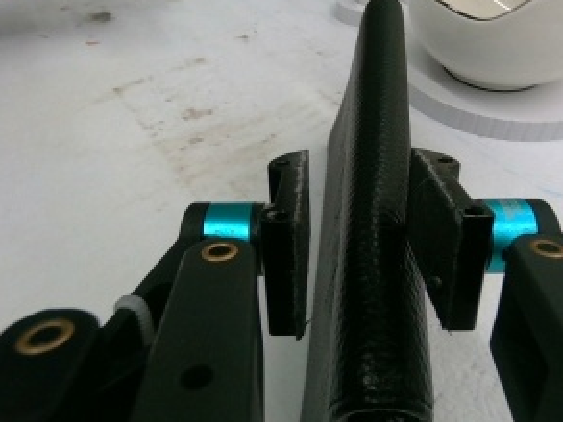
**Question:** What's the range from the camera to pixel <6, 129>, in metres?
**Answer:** approx. 0.311 metres

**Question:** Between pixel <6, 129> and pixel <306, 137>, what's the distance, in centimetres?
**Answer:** approx. 21.1 centimetres

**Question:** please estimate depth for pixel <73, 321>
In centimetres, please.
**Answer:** approx. 6.2 centimetres

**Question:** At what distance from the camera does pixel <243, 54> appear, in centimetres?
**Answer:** approx. 35.4 centimetres

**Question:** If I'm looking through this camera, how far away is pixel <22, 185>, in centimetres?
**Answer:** approx. 27.0 centimetres

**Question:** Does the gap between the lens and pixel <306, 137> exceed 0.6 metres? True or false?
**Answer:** false

